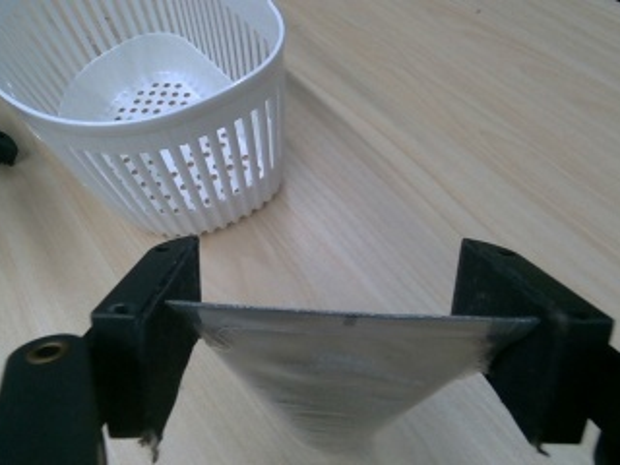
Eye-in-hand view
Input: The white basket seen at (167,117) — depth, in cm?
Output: 14.8 centimetres
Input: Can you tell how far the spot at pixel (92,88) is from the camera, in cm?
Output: 26.5 centimetres
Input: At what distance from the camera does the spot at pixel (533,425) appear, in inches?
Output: 2.9 inches
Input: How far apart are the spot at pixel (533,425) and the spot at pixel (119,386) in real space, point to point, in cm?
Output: 7.0 centimetres
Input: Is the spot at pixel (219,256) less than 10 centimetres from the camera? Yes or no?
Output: no
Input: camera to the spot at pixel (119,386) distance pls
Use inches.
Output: 2.6 inches
